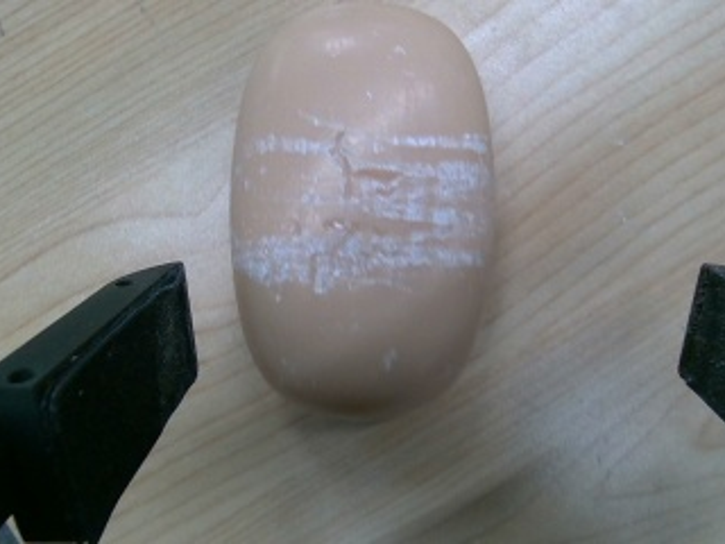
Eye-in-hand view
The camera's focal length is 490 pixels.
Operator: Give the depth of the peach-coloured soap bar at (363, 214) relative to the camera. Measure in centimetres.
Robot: 9.7 centimetres
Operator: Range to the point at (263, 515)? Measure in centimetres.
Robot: 13.4 centimetres
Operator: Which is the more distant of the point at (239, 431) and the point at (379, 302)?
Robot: the point at (239, 431)
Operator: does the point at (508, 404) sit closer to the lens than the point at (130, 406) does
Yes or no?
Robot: no
